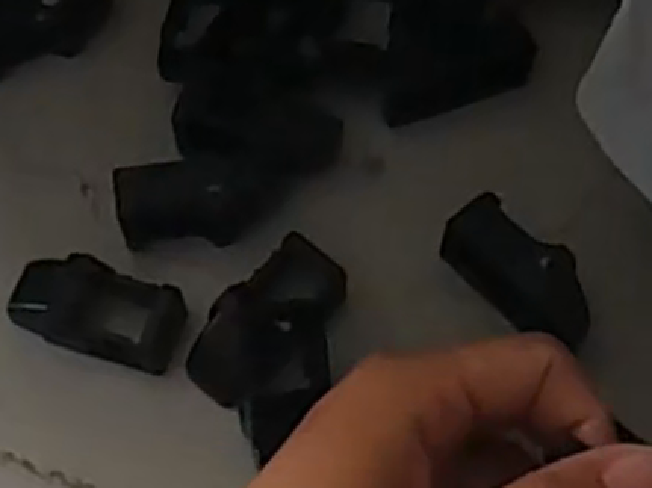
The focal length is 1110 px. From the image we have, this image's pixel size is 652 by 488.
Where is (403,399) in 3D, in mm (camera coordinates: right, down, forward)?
(17, 33, 239)

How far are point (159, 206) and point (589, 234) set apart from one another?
0.419 feet

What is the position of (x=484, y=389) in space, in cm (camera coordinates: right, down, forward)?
(3.5, 3.2, 24.7)

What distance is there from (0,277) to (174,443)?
7.3 cm

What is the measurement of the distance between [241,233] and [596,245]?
4.17 inches

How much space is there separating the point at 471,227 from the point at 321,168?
54 mm

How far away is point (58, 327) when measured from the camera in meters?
0.306

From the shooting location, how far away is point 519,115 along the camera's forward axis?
348 mm

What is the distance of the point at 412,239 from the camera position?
0.338 m

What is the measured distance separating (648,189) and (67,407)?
17.2cm

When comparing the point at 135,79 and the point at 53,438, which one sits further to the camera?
the point at 135,79

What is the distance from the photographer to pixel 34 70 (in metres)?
0.359

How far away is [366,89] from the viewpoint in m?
0.348

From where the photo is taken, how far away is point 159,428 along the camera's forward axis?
306mm

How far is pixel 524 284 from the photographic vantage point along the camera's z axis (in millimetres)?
313

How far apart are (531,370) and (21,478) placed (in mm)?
143

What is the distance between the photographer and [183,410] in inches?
12.13

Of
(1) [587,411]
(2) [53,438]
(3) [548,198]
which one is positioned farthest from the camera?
(3) [548,198]

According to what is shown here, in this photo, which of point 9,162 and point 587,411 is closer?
point 587,411

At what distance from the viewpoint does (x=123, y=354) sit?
1.006ft

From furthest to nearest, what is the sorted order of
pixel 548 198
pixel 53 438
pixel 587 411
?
pixel 548 198, pixel 53 438, pixel 587 411

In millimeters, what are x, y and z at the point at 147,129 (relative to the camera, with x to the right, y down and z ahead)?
(-57, -37, 354)

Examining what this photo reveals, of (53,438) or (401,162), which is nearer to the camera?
(53,438)
